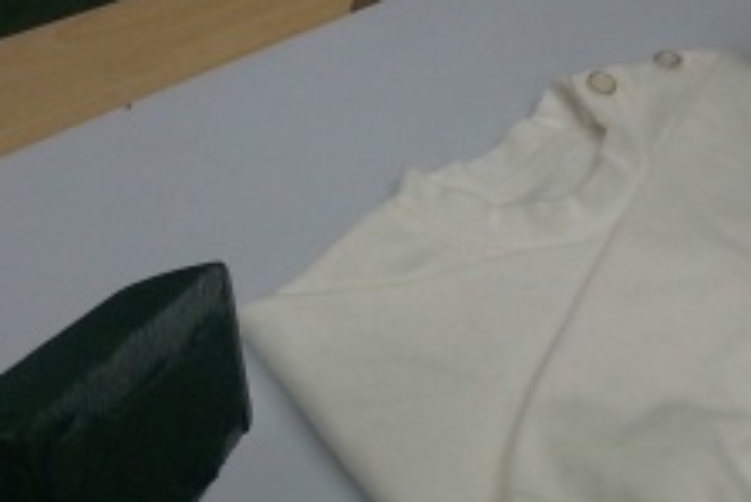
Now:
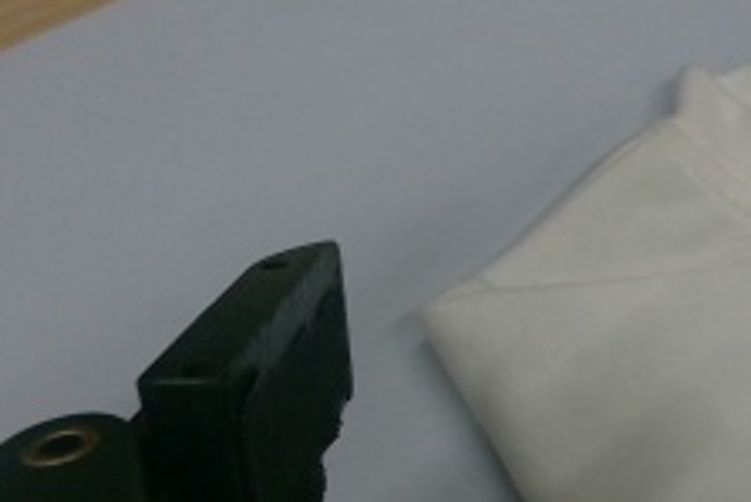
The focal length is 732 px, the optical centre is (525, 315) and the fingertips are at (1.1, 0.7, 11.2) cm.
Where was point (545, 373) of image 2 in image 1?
[319, 343]
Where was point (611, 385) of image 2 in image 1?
[360, 345]
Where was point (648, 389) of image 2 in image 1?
[384, 346]
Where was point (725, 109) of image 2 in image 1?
[430, 190]
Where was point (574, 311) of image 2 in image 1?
[335, 307]
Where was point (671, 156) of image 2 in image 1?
[394, 217]
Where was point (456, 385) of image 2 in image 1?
[261, 356]
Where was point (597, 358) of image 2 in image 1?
[353, 332]
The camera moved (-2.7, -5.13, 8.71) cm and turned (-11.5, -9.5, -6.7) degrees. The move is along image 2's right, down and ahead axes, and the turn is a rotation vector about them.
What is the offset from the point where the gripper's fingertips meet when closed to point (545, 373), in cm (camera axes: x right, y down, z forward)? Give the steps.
Match in image 1: (319, 343)
Lens distortion: small
Without the rotation = (319, 343) rotated by (11.5, 9.5, 6.7) degrees = (450, 180)
Shift in y = 180 - 373 = -193 px
Pixels from centre = 180 - 315 = -135 px
Depth = (focal length · move down - pixels from centre · move ahead) / shift = (732 · (-5.13) - (-135) · 8.71) / (-193) = (-3755.16 - (-1175.85)) / (-193) = -2579.31 / (-193) = 13.4 cm
Right of the camera = (x - centre x) · depth / focal length = (545 - 525) · 13.4 / 732 = 0.4 cm
Down from the camera = (y - centre y) · depth / focal length = (373 - 315) · 13.4 / 732 = 1.1 cm
Offset = (right, down, depth) - fingertips = (0.4, 1.1, 13.4) - (1.1, 0.7, 11.2) = (-0.7, 0.4, 2.2) cm
Would the fingertips close on that exact spot? no
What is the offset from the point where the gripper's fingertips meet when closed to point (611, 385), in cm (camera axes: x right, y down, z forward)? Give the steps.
Match in image 1: (360, 345)
Lens distortion: small
Without the rotation = (360, 345) rotated by (11.5, 9.5, 6.7) degrees = (489, 186)
Shift in y = 186 - 385 = -199 px
Pixels from centre = 186 - 315 = -129 px
Depth = (focal length · move down - pixels from centre · move ahead) / shift = (732 · (-5.13) - (-129) · 8.71) / (-199) = (-3755.16 - (-1123.59)) / (-199) = -2631.57 / (-199) = 13.2 cm
Right of the camera = (x - centre x) · depth / focal length = (611 - 525) · 13.2 / 732 = 1.6 cm
Down from the camera = (y - centre y) · depth / focal length = (385 - 315) · 13.2 / 732 = 1.3 cm
Offset = (right, down, depth) - fingertips = (1.6, 1.3, 13.2) - (1.1, 0.7, 11.2) = (0.5, 0.6, 2.0) cm
Would the fingertips close on that exact spot? no
